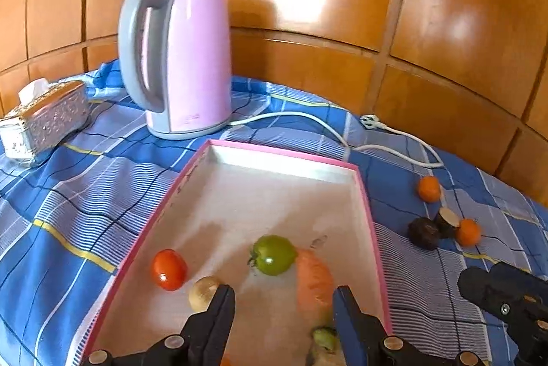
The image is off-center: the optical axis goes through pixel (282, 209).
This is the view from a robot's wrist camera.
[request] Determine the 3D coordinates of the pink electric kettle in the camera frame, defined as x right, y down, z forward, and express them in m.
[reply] (-0.135, -0.238, 0.243)
